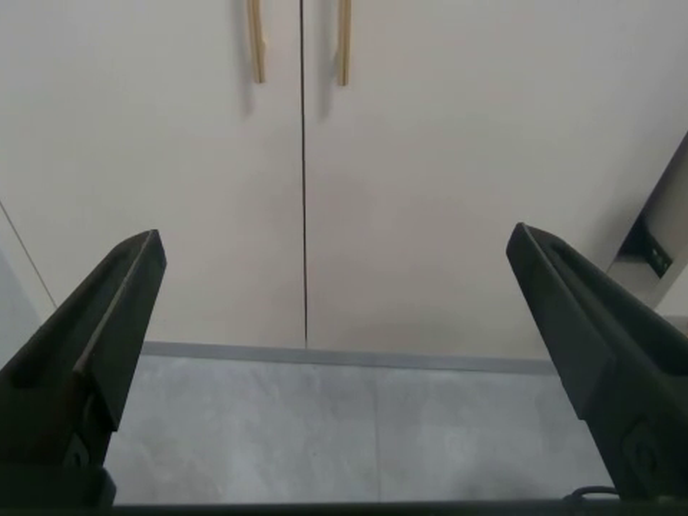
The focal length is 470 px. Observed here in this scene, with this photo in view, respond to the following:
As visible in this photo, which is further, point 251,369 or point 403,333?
point 251,369

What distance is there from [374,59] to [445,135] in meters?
0.11

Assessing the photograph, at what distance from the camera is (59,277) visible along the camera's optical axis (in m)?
0.62

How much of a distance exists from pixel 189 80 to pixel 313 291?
0.31 meters

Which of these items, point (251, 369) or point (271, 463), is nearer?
point (271, 463)

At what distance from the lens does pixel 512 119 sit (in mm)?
474

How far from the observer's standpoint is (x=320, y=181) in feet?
1.71

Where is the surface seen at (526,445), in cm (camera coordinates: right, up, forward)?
(28.3, -29.2, 74.4)

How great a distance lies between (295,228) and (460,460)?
0.45 metres

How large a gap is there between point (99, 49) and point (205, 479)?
58.9cm

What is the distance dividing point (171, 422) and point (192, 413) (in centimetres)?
3.6

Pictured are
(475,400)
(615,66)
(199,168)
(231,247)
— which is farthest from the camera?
(475,400)

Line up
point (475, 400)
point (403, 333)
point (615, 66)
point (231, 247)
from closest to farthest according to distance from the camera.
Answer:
point (615, 66)
point (231, 247)
point (403, 333)
point (475, 400)

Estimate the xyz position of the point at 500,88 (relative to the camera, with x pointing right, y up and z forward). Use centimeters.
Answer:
(14.6, 16.0, 45.2)

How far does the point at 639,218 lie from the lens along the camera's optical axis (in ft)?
1.87

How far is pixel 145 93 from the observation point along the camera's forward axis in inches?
17.83

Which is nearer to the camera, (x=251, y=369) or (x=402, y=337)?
(x=402, y=337)

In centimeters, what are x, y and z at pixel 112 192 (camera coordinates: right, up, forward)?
(-27.5, 7.8, 53.2)

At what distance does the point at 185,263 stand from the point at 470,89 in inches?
15.70

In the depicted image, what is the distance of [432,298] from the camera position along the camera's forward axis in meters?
0.65

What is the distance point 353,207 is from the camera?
54.5 centimetres

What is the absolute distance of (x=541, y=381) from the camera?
826 mm

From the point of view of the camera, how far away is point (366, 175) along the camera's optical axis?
517mm
